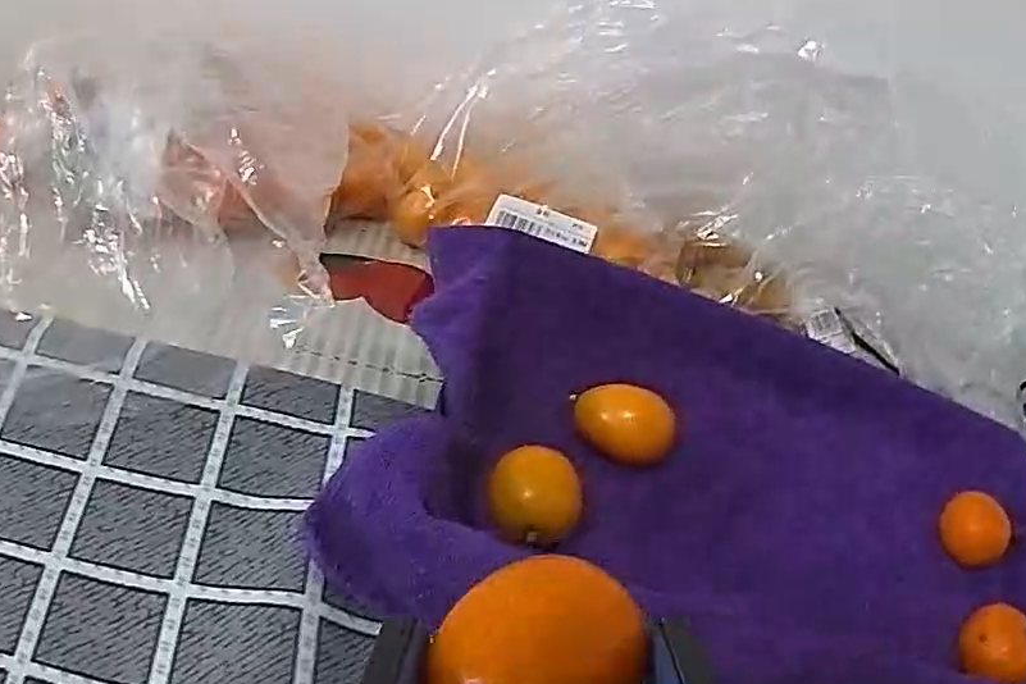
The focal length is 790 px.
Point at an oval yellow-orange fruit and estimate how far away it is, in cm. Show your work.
Location: (623, 419)
Edge pixels: (577, 424), (675, 424)
Size in the image = 675 - 577 = 98 px
Real size ~ 4.0 cm
Depth = focal length * real size / size in the image = 790 * 4.0 / 98 = 32.2 cm
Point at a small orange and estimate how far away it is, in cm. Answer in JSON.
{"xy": [999, 644], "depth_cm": 27.8}
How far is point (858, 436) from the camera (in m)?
0.403
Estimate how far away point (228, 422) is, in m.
0.272
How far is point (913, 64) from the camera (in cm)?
44.5
